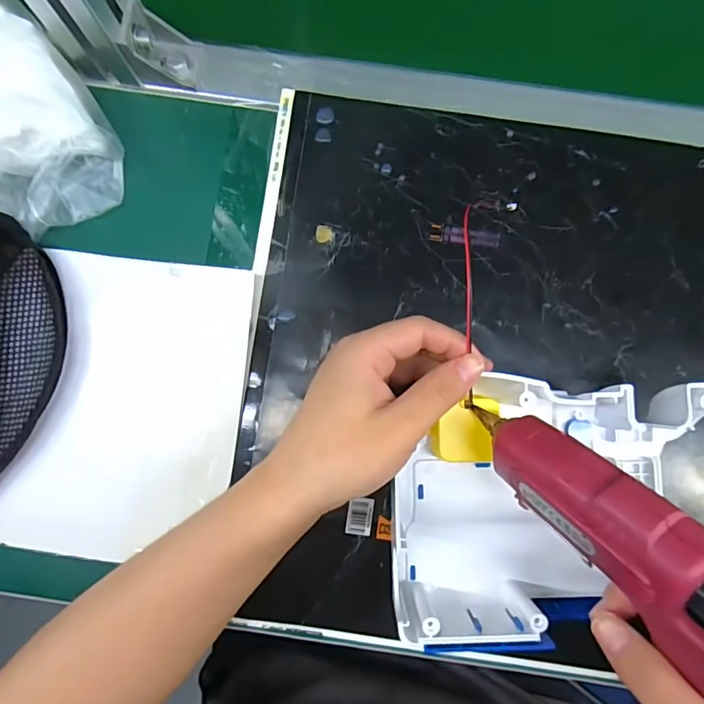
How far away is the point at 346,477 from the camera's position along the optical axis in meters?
0.22

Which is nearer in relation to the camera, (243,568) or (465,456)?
(243,568)

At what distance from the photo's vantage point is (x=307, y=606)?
0.30 meters

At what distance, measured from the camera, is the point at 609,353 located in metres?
0.32

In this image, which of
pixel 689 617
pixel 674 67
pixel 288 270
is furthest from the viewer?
pixel 674 67

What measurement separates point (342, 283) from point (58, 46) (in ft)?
0.78

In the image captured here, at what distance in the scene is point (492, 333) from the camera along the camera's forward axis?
1.052 feet

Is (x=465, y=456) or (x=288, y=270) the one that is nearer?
(x=465, y=456)

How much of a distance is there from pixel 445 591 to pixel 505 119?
12.48 inches

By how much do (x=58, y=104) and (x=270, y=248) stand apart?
6.18 inches

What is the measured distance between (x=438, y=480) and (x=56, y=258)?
288 mm

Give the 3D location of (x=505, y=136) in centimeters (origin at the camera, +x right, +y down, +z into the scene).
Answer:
(10.7, -15.0, 33.0)

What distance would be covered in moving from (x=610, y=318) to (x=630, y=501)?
176 mm

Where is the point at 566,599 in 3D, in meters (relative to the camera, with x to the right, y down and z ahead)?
(0.129, 0.148, 0.284)

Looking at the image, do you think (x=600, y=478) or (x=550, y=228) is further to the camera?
(x=550, y=228)

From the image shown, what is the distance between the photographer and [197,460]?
12.19 inches

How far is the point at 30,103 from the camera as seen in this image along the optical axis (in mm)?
294

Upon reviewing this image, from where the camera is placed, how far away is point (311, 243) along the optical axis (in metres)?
0.32

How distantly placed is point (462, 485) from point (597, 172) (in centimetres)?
23.4

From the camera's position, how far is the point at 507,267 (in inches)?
12.80

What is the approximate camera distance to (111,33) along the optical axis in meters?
0.29

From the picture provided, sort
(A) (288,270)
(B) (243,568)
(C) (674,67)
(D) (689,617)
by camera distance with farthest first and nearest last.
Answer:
(C) (674,67), (A) (288,270), (B) (243,568), (D) (689,617)

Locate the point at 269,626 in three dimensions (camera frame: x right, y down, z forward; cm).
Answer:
(-5.3, 17.5, 30.1)
